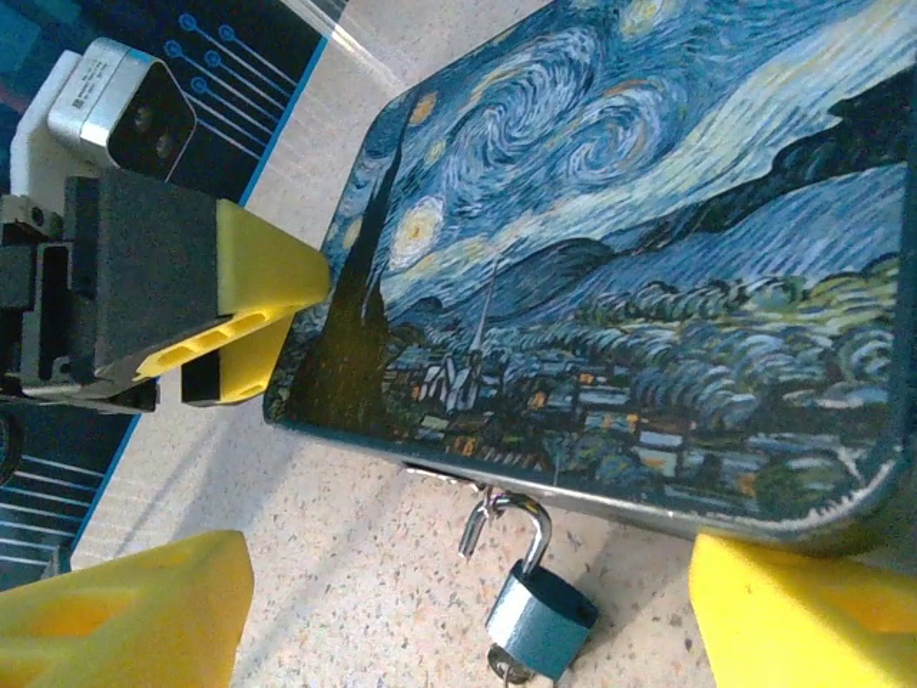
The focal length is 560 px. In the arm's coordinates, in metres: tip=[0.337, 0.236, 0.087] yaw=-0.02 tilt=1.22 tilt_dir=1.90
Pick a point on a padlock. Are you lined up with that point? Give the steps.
Padlock: pixel (542, 619)
Where the gripper would land if lowered straight down: (681, 618)
Error right in the picture ≈ -0.029 m
Error up in the picture ≈ 0.000 m
Picture right, in the arm's axes = (cos(yaw), sin(yaw)) = (cos(-0.02), sin(-0.02)) = (1.000, -0.020)
Picture up, in the arm's axes = (-sin(yaw), cos(yaw)) = (0.020, 1.000)
Move = error right × picture right + error up × picture up = -0.029 × (1.000, -0.020) + 0.000 × (0.020, 1.000) = (-0.029, 0.001) m
New position = tip + move = (0.337, 0.236) + (-0.029, 0.001) = (0.308, 0.237) m
Length of the move = √((-0.029)² + 0.001²) = 0.029 m
Lined up (within 0.02 m)? 0.029 ≥ 0.02, so no
